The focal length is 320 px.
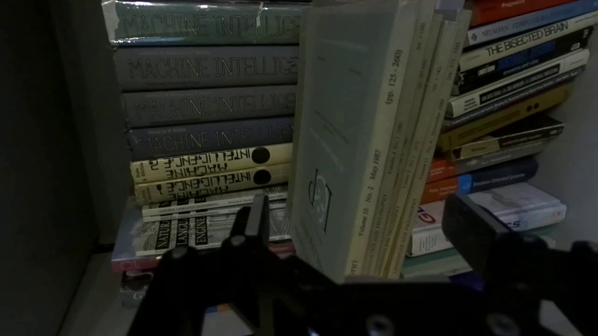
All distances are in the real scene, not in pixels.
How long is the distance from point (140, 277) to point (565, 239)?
64.5cm

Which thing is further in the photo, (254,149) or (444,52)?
(254,149)

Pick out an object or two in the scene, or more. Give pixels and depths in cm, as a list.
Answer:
- paper books [364,139]: 22.0 cm

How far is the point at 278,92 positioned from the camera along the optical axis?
0.374m

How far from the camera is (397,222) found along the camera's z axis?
273 millimetres

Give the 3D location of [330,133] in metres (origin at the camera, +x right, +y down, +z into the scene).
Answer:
(0.030, -0.028, 0.264)

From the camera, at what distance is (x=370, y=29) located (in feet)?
0.679

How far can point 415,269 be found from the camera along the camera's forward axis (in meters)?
0.446

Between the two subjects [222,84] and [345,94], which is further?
[222,84]

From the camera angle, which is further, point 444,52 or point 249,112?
point 249,112

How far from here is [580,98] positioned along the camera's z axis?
1.626 feet

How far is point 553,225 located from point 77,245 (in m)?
0.760

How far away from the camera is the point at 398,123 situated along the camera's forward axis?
227mm

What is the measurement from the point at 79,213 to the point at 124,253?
0.600ft

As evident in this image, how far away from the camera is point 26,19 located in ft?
1.178

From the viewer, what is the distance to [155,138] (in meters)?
0.363

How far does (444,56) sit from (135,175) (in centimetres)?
33.9

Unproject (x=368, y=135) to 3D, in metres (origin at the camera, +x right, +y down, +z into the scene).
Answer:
(0.051, -0.022, 0.218)
